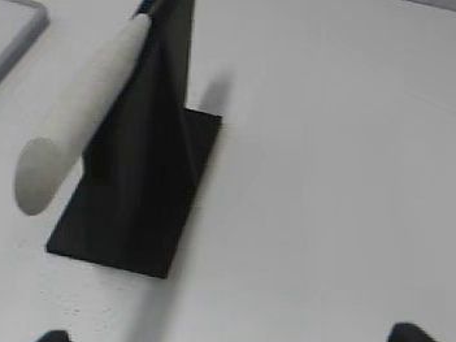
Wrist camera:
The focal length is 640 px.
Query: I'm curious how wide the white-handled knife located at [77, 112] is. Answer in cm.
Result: 2.1
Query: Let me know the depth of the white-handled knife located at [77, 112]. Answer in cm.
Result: 26.8
